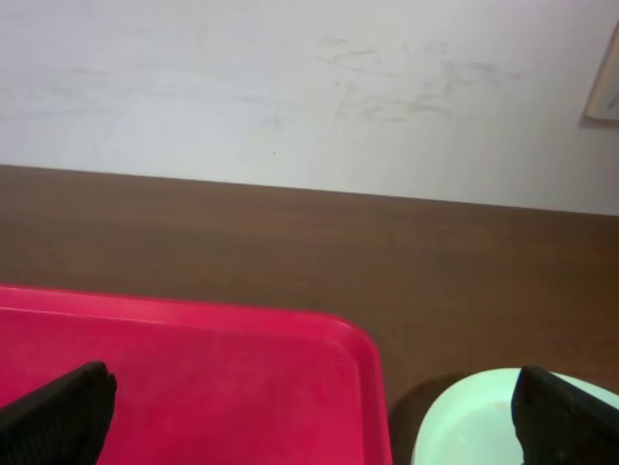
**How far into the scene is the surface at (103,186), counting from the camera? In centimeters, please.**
58.9

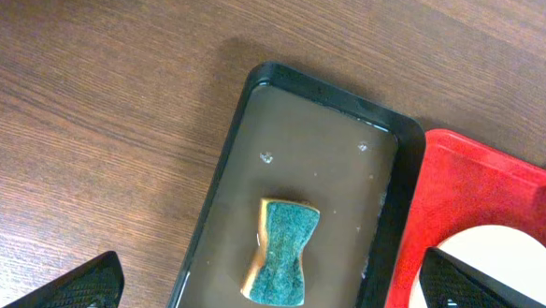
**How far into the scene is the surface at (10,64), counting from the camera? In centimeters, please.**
27.7

